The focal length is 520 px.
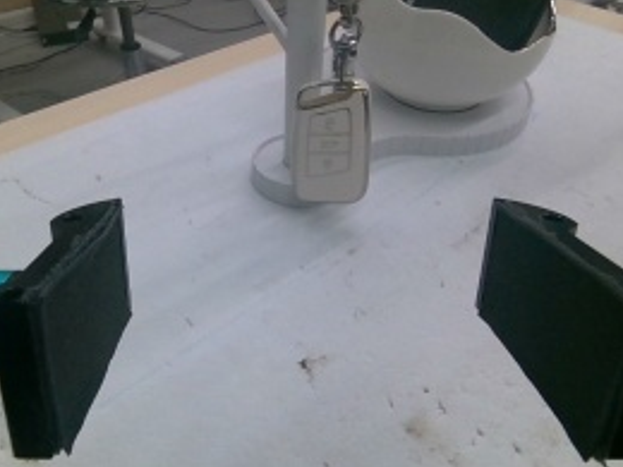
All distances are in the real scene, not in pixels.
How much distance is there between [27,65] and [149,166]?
5.912ft

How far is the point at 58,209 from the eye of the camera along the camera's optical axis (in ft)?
0.962

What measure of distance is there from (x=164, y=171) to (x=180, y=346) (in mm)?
135

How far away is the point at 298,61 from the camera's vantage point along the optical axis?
26.9cm

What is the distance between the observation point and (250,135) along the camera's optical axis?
0.361 metres

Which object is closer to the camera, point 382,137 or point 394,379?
point 394,379

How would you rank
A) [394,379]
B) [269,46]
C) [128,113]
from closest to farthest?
1. [394,379]
2. [128,113]
3. [269,46]

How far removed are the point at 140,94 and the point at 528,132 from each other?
30.8 cm

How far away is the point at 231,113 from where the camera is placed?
38.1cm

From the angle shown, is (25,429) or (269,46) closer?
(25,429)

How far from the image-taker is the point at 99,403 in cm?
20.9

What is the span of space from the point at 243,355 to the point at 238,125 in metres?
0.192

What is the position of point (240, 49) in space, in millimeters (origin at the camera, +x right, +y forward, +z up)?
(-69, 492, 177)

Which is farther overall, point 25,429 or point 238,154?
point 238,154

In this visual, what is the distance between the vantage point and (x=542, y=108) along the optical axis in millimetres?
412

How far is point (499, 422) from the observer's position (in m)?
0.219

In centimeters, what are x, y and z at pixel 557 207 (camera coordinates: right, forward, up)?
(14.5, 32.5, 1.6)

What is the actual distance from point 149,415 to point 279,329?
6.9 centimetres

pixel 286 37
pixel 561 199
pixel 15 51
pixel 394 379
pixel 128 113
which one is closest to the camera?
pixel 394 379

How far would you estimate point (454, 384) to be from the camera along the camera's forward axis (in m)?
0.230

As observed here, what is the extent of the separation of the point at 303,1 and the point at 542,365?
211mm

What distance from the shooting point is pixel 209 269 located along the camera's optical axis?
10.53 inches

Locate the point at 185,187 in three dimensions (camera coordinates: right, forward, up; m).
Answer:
(-0.078, 0.314, 0.028)
